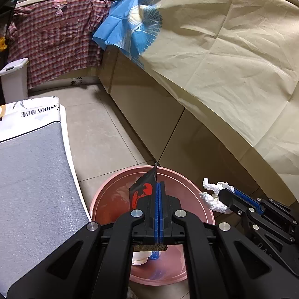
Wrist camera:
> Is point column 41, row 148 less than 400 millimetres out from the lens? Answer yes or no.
Yes.
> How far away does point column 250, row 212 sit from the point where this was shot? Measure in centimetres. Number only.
10.5
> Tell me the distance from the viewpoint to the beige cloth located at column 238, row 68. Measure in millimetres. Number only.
196
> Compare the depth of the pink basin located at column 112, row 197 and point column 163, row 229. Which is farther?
pink basin located at column 112, row 197
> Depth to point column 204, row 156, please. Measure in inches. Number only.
14.7
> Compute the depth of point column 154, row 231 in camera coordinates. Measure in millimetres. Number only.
69
